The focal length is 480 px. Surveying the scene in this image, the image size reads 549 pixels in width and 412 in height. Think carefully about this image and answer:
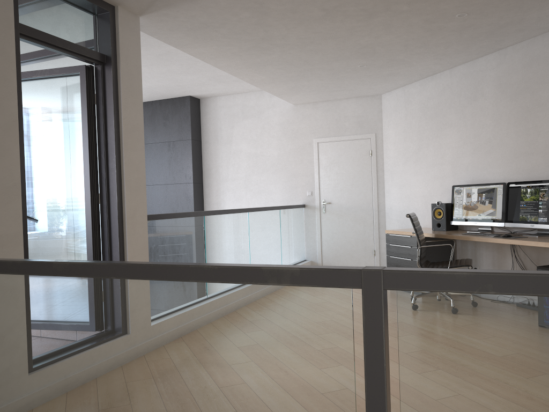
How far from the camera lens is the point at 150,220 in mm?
4010

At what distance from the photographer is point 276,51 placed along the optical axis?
4864 mm

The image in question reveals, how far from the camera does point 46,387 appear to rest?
1.67m

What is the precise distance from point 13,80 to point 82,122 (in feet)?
2.65

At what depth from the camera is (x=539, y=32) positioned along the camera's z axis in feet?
14.9

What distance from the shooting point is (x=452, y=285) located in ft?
3.66

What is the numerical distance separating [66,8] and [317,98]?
4.43 meters

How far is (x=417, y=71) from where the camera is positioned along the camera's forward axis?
5814 millimetres

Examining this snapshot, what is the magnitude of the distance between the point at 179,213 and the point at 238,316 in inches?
124

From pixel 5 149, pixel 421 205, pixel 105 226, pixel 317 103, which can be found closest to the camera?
pixel 5 149

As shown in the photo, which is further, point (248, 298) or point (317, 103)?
point (317, 103)

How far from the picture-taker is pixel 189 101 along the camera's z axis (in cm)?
804

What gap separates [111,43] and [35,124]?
88 cm

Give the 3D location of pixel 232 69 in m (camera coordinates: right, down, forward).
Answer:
(-0.48, -1.57, 5.46)

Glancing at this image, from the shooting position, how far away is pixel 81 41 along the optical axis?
346cm

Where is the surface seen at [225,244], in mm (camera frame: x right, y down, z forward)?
(-539, 421, 5225)

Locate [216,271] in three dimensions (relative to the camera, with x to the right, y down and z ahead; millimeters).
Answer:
(-167, 188, 1364)

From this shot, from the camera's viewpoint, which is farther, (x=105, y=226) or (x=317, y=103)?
(x=317, y=103)

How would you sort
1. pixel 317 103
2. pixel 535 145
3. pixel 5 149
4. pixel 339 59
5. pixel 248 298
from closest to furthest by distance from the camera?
pixel 248 298
pixel 5 149
pixel 535 145
pixel 339 59
pixel 317 103

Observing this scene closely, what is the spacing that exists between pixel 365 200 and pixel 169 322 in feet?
19.8

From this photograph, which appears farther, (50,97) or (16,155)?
(50,97)

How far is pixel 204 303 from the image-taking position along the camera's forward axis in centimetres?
141

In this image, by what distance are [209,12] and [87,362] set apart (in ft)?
9.94
